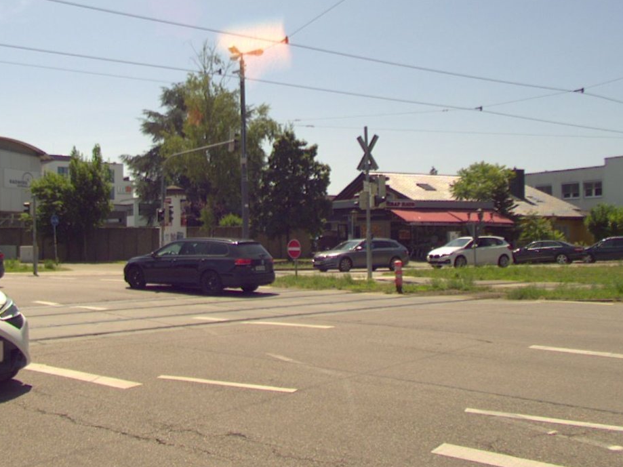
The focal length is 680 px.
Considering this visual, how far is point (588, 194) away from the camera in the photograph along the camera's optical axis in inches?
2927

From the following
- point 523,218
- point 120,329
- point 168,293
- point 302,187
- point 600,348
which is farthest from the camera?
point 523,218

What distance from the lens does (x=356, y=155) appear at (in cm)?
2424

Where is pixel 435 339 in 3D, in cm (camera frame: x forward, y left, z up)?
(930, -160, -136)

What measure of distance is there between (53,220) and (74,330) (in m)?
34.0

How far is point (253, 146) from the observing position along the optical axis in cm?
4280

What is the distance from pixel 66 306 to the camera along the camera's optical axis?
15.0 metres

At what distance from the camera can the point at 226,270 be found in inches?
671

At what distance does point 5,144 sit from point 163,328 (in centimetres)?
4729

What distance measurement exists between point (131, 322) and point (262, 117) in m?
34.6

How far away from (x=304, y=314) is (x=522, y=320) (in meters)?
3.76

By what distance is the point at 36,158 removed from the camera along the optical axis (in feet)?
181

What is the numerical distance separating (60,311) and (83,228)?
3110 centimetres

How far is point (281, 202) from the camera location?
4238 cm

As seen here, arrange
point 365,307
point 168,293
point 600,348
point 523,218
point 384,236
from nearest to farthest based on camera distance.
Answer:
1. point 600,348
2. point 365,307
3. point 168,293
4. point 384,236
5. point 523,218

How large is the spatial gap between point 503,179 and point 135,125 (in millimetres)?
39262

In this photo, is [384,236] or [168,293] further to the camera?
[384,236]

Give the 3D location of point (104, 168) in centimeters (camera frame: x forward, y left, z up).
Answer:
(4543, 1440, 438)

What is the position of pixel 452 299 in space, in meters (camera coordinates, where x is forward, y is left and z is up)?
(16.26, -3.17, -1.48)

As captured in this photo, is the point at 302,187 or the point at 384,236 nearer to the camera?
the point at 302,187

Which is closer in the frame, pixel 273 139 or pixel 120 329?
pixel 120 329

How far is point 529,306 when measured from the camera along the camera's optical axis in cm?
1421

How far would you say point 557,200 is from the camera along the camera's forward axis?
7725 cm
